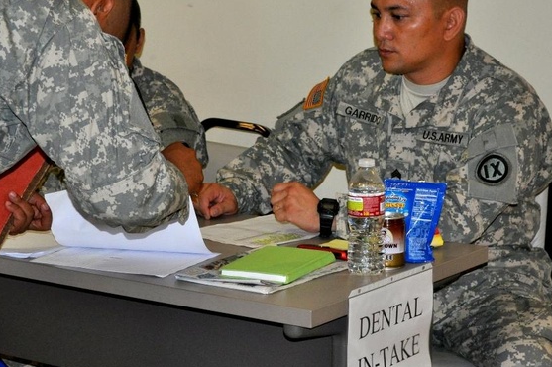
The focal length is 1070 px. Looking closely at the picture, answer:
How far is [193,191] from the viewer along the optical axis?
2.80 m

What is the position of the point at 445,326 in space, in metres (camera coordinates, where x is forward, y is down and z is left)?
(2.74, 0.37, -0.43)

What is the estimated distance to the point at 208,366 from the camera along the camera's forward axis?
2106 millimetres

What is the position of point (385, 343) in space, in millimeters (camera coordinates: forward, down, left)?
(1991, 298, -203)

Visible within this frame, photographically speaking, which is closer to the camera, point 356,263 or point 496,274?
point 356,263

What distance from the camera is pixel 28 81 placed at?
1707 millimetres

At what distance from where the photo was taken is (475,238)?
2537mm

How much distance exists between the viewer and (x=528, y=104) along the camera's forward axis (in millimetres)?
2729

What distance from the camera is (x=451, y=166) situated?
109 inches

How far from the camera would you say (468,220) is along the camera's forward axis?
255 cm

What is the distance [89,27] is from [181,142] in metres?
1.31

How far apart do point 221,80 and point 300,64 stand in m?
0.32

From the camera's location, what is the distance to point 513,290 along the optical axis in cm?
273

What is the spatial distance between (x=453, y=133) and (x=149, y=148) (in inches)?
45.4

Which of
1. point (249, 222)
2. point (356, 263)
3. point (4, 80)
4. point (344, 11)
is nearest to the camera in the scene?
point (4, 80)

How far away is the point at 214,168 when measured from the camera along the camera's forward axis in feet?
10.5

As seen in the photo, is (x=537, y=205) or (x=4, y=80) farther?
(x=537, y=205)

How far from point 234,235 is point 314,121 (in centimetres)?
70

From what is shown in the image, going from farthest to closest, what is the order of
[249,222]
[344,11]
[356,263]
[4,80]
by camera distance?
[344,11]
[249,222]
[356,263]
[4,80]

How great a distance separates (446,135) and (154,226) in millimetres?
1067

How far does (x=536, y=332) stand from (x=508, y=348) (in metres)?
0.10

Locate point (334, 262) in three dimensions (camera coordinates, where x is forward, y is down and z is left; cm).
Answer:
(214, 16, -12)

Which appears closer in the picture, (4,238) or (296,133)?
(4,238)
